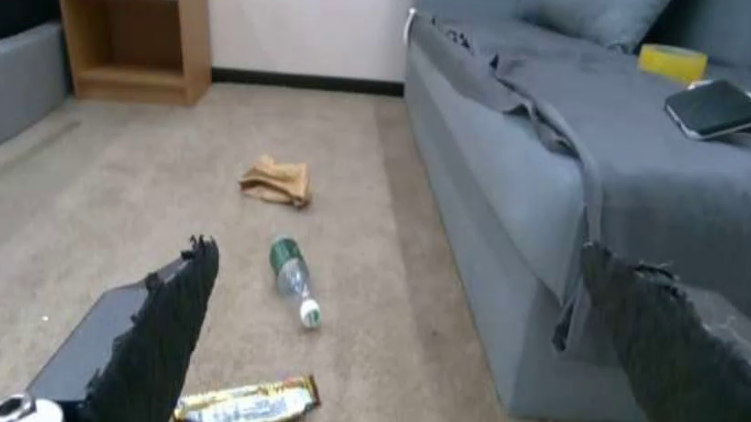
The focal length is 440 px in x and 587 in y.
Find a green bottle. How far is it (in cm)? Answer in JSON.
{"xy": [293, 279], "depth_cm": 78.0}
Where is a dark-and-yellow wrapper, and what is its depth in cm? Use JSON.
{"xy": [244, 407], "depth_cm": 59.6}
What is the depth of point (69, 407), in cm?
6.6
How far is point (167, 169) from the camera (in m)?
1.186
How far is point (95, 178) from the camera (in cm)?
111.2
